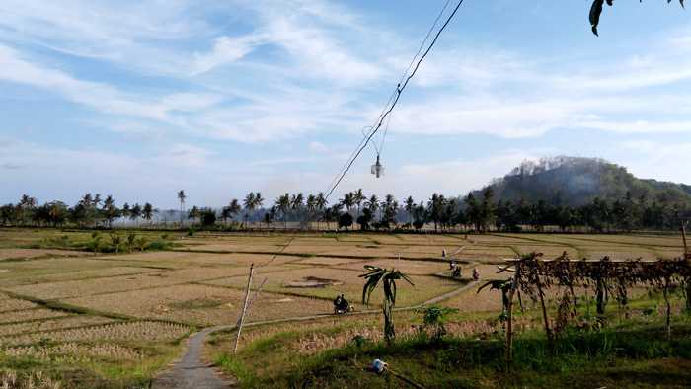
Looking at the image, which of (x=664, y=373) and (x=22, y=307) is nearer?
(x=664, y=373)

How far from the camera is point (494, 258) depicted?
176ft

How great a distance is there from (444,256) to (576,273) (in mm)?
42985

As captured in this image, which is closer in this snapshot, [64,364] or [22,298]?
[64,364]

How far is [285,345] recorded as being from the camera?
54.5 feet

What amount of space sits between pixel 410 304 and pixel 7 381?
2033 cm

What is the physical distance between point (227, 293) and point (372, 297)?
9.67 metres

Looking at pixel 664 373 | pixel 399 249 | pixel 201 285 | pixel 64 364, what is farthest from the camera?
pixel 399 249

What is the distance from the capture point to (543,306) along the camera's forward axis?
10547 millimetres

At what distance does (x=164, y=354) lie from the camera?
17359mm

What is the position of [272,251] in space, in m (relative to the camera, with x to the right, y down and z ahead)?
(-9.27, 7.25, 64.50)

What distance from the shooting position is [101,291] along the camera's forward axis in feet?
113

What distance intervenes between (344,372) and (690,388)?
5.80 meters

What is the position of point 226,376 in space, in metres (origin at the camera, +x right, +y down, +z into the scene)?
(-3.01, 4.61, 12.79)

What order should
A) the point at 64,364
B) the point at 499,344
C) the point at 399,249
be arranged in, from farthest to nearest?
the point at 399,249
the point at 64,364
the point at 499,344

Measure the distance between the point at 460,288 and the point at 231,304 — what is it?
15.1 m

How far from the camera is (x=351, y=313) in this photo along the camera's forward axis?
1019 inches

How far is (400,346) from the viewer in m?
11.2

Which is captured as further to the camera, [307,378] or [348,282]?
[348,282]

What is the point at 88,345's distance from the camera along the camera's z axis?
18.6m

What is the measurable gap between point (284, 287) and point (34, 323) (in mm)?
15750

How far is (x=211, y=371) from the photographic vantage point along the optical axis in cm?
1373

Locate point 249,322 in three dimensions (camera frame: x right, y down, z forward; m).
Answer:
(-4.64, 6.16, 24.34)
